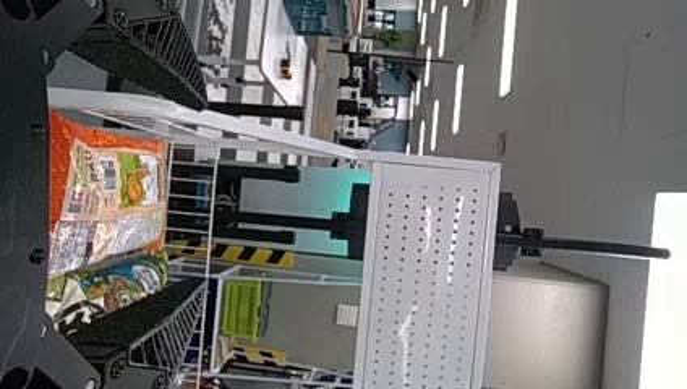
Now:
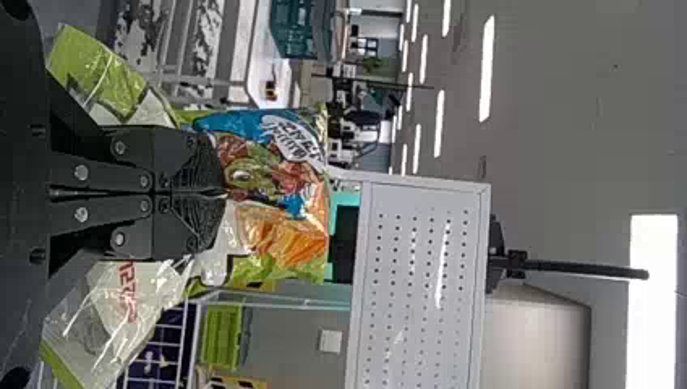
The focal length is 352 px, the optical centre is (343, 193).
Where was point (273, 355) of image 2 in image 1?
[291, 328]
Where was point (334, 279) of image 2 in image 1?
[349, 255]
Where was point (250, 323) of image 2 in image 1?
[269, 297]
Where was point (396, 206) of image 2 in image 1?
[406, 185]
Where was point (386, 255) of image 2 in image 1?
[396, 232]
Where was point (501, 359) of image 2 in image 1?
[515, 334]
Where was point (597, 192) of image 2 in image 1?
[620, 169]
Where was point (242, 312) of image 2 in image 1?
[261, 286]
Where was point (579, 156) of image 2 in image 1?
[603, 132]
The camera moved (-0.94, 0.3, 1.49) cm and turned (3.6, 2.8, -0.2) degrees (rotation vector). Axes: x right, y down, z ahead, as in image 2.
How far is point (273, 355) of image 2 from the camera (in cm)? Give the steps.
Same point in image 1: (291, 328)
Lens distortion: small
With the camera's turn undone = (291, 328) rotated by (-3.6, -2.8, 0.2) degrees = (271, 355)
Shift in x = 271 − 273 = -2 px, too small to triangulate
Depth ≈ 211.9 cm
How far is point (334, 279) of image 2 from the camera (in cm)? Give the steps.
Same point in image 1: (349, 255)
Lens distortion: small
With the camera's turn undone = (349, 255) rotated by (-3.6, -2.8, 0.2) degrees = (331, 278)
Shift in x = 331 − 334 = -3 px, too small to triangulate
Depth ≈ 153.5 cm
